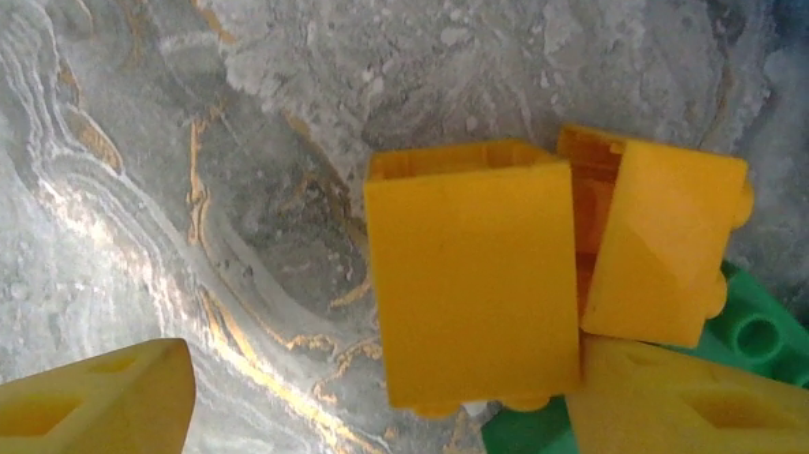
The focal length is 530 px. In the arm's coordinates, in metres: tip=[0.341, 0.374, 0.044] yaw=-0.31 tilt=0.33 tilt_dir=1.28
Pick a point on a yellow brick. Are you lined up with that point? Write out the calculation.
Yellow brick: pixel (474, 270)
Spot straight below the gripper: (380, 361)
Gap right in the image ~ 0.015 m
Gap up in the image ~ 0.019 m
Image right, in the arm's axes = (cos(yaw), sin(yaw)) = (cos(-0.31), sin(-0.31)) = (0.952, -0.305)
Image up, in the arm's axes = (-sin(yaw), cos(yaw)) = (0.305, 0.952)
Move = gap right * image right + gap up * image up = 0.015 * (0.952, -0.305) + 0.019 * (0.305, 0.952) = (0.020, 0.014) m
Target = tip + move = (0.341, 0.374) + (0.020, 0.014) = (0.361, 0.388) m
Distance to move = sqrt(0.020**2 + 0.014**2) = 0.024 m
Lined up (within 0.02 m)? 0.024 >= 0.02, so no
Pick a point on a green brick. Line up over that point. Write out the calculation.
Green brick: pixel (756, 329)
Spot straight below the gripper: (380, 361)
Gap right in the image ~ 0.069 m
Gap up in the image ~ 0.003 m
Image right, in the arm's axes = (cos(yaw), sin(yaw)) = (cos(-0.31), sin(-0.31)) = (0.952, -0.305)
Image up, in the arm's axes = (-sin(yaw), cos(yaw)) = (0.305, 0.952)
Move = gap right * image right + gap up * image up = 0.069 * (0.952, -0.305) + 0.003 * (0.305, 0.952) = (0.067, -0.018) m
Target = tip + move = (0.341, 0.374) + (0.067, -0.018) = (0.408, 0.356) m
Distance to move = sqrt(0.067**2 + (-0.018)**2) = 0.069 m
Lined up before moving (within 0.02 m)? 0.069 >= 0.02, so no
